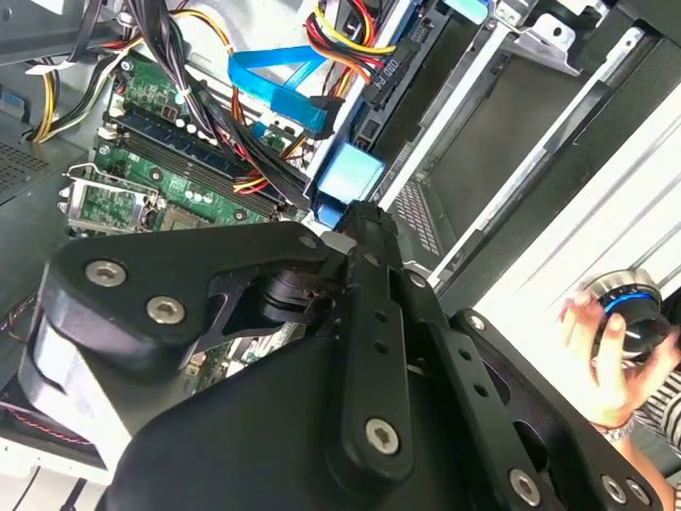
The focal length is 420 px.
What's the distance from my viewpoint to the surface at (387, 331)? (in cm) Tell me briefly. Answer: Measured from the camera, the surface at (387, 331) is 8.8 cm away.
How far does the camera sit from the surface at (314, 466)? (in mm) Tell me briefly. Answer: The distance between the lens and the surface at (314, 466) is 61 mm.
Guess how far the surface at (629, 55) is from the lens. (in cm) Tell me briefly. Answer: The depth of the surface at (629, 55) is 15.6 cm.
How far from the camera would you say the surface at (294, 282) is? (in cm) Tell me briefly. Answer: The depth of the surface at (294, 282) is 10.6 cm.
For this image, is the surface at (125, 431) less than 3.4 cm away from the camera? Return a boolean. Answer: False
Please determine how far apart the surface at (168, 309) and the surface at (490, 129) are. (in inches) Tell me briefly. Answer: The distance of the surface at (168, 309) from the surface at (490, 129) is about 10.2 in.
